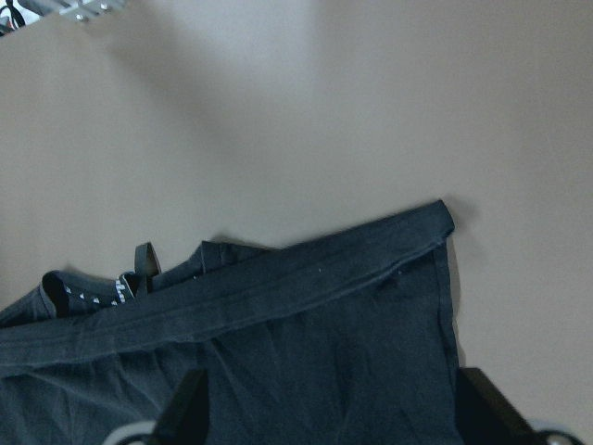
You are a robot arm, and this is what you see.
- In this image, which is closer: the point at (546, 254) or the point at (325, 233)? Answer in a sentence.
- Out of the point at (546, 254) and the point at (325, 233), closest to the camera is the point at (546, 254).
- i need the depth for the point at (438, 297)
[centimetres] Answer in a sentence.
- The camera is separated from the point at (438, 297) by 27.2cm.
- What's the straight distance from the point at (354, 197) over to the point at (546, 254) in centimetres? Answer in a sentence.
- The 3D distance between the point at (354, 197) and the point at (546, 254) comes to 12.0cm.
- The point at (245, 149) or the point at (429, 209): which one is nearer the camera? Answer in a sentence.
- In this photo, of the point at (245, 149) and the point at (429, 209), the one closer to the camera is the point at (429, 209).
